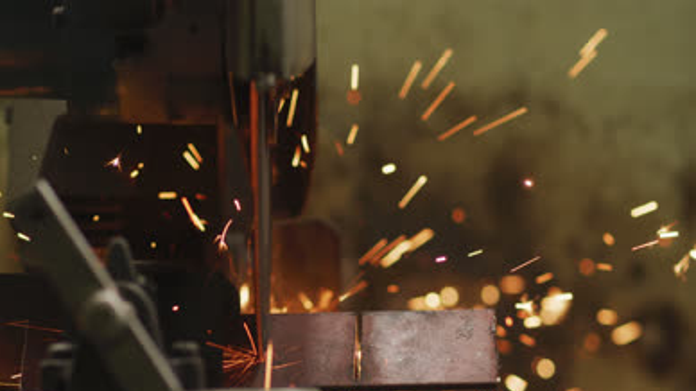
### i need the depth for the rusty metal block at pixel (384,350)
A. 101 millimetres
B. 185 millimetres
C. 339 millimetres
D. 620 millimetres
D.

